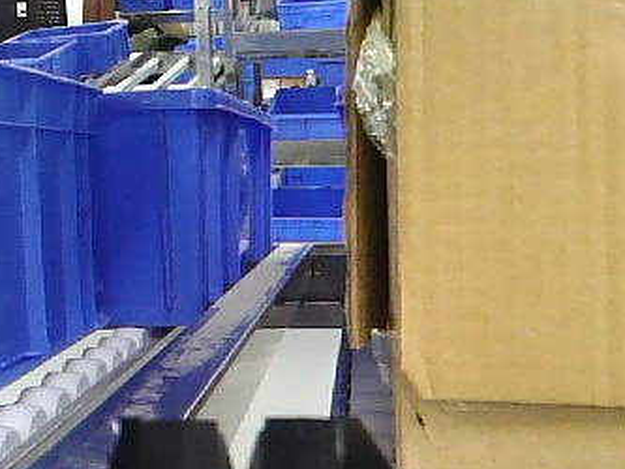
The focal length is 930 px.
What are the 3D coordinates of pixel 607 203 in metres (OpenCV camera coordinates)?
(0.097, -0.010, 0.320)

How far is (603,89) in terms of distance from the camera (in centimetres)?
32.0

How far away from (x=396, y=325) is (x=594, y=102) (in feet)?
0.33

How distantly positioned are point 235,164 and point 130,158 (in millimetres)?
143

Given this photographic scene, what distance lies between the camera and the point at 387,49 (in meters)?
0.34

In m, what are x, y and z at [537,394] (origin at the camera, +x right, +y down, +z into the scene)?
(0.076, 0.054, 0.325)

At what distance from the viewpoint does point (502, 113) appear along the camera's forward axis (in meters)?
0.33

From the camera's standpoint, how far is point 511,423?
0.34 metres

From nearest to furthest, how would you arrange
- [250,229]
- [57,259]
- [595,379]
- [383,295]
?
1. [595,379]
2. [383,295]
3. [57,259]
4. [250,229]

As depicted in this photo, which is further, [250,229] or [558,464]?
[250,229]

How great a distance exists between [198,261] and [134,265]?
4.7 cm

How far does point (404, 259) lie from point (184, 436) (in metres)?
0.23

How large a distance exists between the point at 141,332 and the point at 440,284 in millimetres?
385

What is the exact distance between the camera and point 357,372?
1.774ft

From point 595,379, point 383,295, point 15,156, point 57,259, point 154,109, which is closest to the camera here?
point 595,379

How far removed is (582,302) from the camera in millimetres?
322

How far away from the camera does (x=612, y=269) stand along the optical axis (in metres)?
0.32

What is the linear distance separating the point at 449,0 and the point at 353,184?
0.07 meters

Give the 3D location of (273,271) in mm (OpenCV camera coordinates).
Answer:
(-34, 31, 798)

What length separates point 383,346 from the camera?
0.35m

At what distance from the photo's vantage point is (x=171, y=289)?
2.197 feet

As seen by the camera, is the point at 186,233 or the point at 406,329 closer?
the point at 406,329

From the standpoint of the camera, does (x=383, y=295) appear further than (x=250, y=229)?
No
